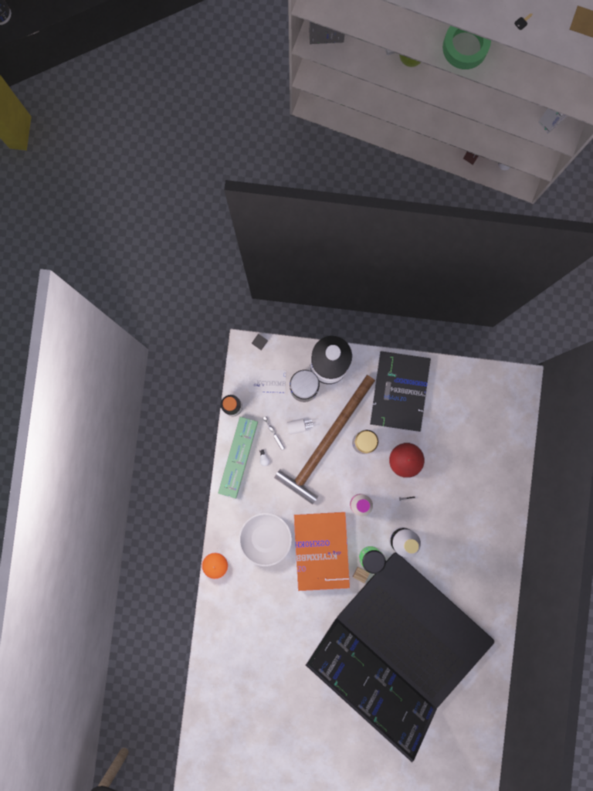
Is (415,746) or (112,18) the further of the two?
(112,18)

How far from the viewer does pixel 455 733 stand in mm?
2637

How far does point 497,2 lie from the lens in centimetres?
258.1

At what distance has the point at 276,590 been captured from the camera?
265.8cm

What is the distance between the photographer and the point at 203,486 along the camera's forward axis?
3.601m

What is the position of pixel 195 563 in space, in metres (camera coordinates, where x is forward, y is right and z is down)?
(3.586, -0.316, 0.526)

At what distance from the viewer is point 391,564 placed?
2.650 metres

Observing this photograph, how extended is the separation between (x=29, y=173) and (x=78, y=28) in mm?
494

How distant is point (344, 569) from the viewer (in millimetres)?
2632

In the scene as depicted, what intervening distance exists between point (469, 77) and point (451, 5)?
11.53 inches

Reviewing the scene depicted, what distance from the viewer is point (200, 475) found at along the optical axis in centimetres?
360.3

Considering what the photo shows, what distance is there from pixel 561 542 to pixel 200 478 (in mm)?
1543

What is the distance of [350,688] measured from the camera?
8.219 ft

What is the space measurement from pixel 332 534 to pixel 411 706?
42.3 centimetres

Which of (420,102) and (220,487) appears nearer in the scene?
(220,487)

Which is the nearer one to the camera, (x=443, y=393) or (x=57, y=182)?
(x=443, y=393)

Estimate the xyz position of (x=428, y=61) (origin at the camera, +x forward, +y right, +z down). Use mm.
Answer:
(2850, 330, -832)
